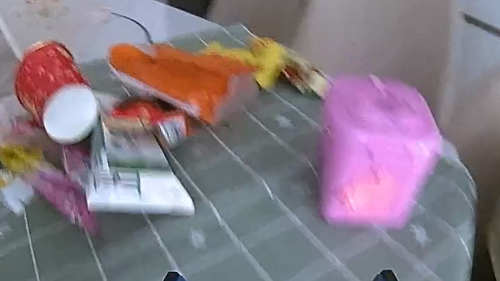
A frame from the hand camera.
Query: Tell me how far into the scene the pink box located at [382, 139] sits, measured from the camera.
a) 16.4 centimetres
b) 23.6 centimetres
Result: b
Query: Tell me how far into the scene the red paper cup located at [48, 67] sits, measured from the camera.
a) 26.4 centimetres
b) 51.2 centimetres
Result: a
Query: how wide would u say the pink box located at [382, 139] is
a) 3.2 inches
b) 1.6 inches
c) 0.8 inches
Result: a
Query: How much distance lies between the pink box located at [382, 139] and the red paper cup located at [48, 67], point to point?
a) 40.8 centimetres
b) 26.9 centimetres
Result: b
